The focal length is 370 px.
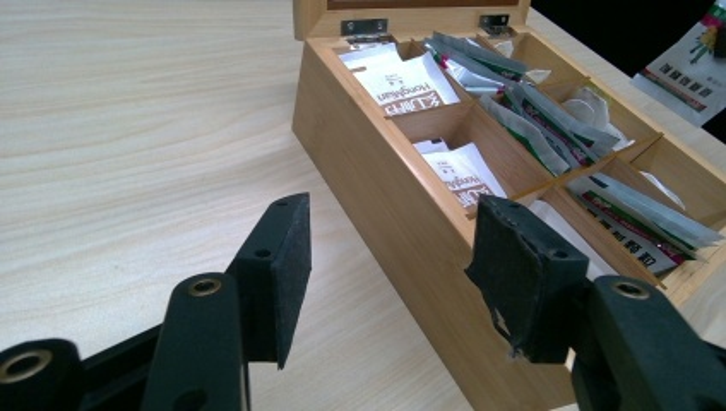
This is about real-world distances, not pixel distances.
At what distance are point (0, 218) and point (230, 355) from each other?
0.710ft

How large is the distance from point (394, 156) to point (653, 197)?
168 millimetres

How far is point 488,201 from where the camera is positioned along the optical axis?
0.101 metres

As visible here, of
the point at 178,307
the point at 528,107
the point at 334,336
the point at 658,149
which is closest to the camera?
the point at 178,307

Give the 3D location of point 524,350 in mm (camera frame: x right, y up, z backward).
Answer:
(35, -31, -80)

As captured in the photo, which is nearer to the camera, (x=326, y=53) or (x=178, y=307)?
(x=178, y=307)

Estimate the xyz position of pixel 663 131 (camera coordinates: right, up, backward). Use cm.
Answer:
(22.2, 5.5, -27.3)

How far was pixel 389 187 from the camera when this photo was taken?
0.197 metres

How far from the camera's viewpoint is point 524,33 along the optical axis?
32.7 centimetres

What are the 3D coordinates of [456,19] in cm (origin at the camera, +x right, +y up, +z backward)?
(7.3, 14.6, -29.0)

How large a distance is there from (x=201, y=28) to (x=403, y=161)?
10.57 inches

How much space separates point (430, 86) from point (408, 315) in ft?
0.473

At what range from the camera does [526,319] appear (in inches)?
3.11

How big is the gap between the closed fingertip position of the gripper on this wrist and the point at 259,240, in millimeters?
47

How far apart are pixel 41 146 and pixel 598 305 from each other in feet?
0.938

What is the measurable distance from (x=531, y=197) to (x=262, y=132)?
18.7 centimetres

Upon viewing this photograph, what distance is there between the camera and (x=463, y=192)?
0.688 ft

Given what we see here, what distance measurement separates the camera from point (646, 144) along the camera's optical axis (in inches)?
10.41

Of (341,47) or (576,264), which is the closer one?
(576,264)

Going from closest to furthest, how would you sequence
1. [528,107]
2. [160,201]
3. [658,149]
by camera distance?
1. [160,201]
2. [528,107]
3. [658,149]

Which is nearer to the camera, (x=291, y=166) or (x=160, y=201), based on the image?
(x=160, y=201)

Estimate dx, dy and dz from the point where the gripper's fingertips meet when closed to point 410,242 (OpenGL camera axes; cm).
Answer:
(1.5, -1.2, -8.2)

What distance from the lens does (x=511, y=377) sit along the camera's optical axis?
6.28 inches

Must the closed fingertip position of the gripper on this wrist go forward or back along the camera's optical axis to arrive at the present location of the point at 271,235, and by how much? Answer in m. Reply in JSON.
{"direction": "back", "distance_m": 0.034}

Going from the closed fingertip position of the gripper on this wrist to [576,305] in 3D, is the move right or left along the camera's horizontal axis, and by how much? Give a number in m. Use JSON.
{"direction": "right", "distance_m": 0.033}

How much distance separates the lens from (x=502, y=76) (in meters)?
0.257

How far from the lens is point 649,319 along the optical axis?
0.197ft
